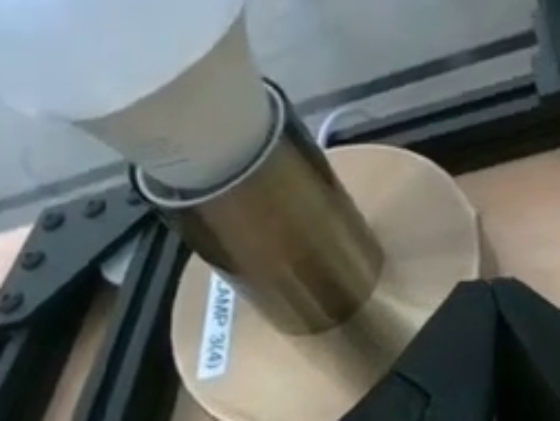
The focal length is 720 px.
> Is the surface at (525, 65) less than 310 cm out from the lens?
yes
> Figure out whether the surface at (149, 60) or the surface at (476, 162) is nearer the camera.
the surface at (149, 60)
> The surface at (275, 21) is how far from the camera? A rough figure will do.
246 cm
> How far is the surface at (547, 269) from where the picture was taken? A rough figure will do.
19 cm
